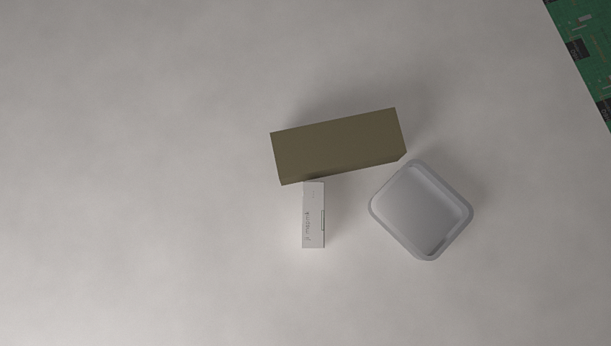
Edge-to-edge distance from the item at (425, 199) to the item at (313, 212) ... 45 mm
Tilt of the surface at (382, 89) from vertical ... 90 degrees
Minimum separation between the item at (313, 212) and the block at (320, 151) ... 4 mm
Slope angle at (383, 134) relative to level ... 0 degrees
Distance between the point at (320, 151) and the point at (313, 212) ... 57 mm
